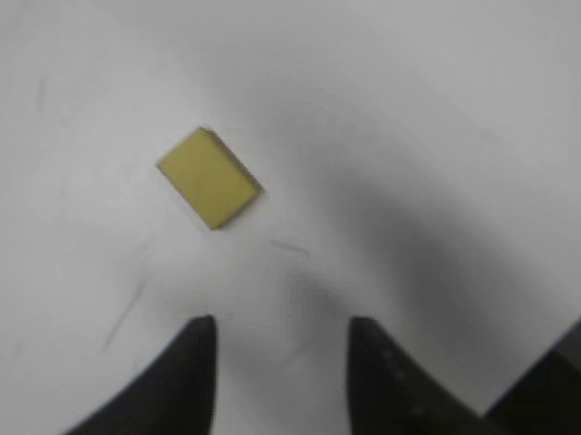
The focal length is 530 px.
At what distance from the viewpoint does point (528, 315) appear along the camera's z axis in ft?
0.66

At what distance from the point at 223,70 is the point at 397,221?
84 mm

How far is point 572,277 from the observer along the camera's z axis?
201 mm

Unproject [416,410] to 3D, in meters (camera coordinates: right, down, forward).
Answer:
(0.019, 0.029, 0.081)

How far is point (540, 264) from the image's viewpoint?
0.20 m

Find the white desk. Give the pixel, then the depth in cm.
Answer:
(444,102), 19.7 cm

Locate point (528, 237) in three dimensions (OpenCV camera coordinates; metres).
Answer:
(0.086, 0.007, 0.200)

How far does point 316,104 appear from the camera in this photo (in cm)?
19.6

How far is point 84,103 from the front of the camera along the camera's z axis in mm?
193

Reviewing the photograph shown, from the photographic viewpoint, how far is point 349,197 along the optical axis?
0.20m

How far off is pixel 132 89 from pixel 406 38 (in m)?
0.10

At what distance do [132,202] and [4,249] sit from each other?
5.0cm

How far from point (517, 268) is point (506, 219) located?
1.8cm

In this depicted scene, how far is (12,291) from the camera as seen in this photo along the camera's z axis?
194 millimetres

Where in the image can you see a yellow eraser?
(210, 177)

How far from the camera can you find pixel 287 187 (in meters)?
0.20
